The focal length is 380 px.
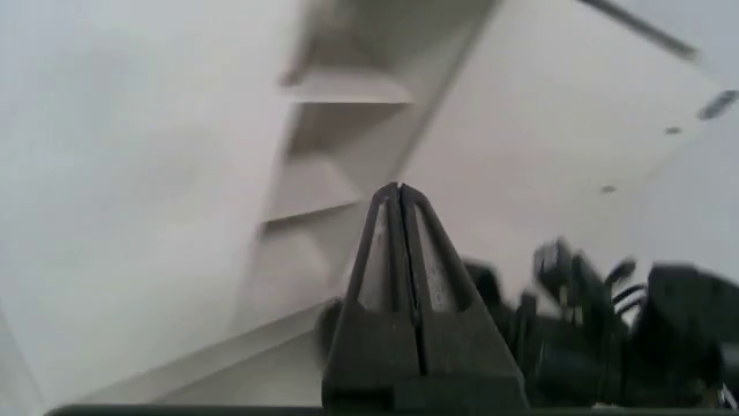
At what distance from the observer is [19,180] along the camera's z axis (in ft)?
0.62

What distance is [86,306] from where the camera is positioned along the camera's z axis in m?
0.26
